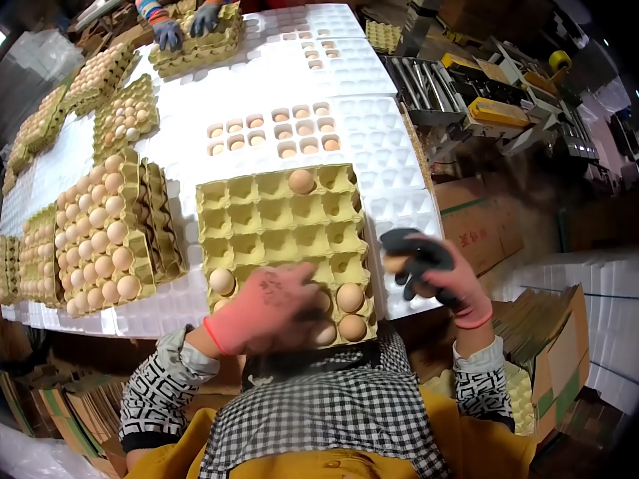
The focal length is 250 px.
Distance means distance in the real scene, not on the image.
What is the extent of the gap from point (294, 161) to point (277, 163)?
0.136ft

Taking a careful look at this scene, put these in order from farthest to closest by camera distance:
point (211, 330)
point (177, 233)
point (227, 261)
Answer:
1. point (177, 233)
2. point (227, 261)
3. point (211, 330)

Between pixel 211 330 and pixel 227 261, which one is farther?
pixel 227 261

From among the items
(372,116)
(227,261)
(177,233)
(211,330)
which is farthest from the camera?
(372,116)

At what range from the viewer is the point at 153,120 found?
21.31 inches

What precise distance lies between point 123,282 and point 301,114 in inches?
23.11

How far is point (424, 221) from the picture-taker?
0.587 m

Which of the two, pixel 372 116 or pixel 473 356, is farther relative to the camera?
pixel 372 116

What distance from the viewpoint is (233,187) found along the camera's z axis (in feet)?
1.275

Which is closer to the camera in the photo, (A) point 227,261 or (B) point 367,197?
(A) point 227,261

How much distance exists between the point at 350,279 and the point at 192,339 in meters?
0.249

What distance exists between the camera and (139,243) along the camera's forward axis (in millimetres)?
323

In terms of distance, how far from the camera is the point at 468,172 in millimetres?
1501

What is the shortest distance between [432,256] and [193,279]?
0.520 meters

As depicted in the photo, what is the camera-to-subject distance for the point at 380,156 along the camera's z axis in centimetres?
58.3

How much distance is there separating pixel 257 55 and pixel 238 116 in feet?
0.895

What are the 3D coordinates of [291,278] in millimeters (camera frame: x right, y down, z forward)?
(-35, 47, 296)

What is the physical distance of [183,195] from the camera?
0.543 metres

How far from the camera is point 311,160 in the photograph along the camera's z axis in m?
0.580

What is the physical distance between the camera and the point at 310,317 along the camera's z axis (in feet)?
1.044

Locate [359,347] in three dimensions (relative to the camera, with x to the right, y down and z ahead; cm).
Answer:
(7.5, 19.5, 41.0)

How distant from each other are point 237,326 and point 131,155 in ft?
1.266

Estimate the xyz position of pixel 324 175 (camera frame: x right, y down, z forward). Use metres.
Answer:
(0.009, -0.109, 0.404)
